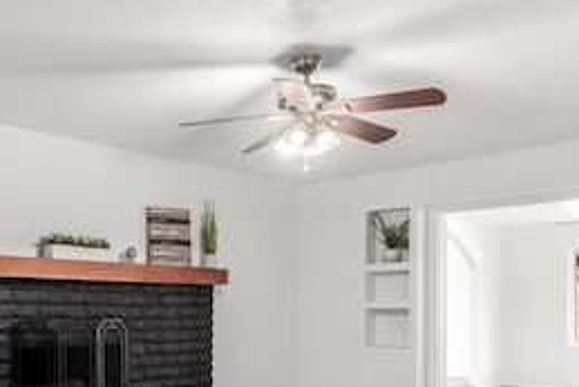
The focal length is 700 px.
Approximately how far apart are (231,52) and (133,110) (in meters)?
1.14

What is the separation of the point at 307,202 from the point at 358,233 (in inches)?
25.4

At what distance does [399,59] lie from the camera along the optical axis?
12.5 feet

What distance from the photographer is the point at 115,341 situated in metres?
4.90

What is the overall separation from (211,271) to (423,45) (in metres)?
2.76

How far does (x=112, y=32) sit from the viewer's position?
3218 millimetres

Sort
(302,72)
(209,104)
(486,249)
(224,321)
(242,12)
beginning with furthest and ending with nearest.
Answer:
(486,249) > (224,321) > (209,104) > (302,72) > (242,12)

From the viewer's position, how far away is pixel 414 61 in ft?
12.7

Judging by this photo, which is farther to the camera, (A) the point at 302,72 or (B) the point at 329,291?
(B) the point at 329,291

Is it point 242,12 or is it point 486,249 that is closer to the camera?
point 242,12

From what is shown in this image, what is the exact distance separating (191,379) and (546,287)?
6.89m

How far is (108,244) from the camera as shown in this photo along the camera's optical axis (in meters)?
5.16

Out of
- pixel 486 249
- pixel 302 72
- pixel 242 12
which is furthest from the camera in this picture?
pixel 486 249

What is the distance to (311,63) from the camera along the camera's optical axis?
3630 millimetres

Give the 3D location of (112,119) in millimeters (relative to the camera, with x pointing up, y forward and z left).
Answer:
(491, 4622, 1171)

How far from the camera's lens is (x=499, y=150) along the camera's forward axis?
617 cm

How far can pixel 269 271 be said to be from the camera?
677 cm

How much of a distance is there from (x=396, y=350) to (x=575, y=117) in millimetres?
2415

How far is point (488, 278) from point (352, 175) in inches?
196

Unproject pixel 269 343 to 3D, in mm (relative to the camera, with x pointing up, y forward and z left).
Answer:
(-1416, 6641, 197)

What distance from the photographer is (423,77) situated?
4119 millimetres

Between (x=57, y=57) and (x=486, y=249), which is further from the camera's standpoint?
(x=486, y=249)

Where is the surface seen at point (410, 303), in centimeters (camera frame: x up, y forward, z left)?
(-99, 655, -102)
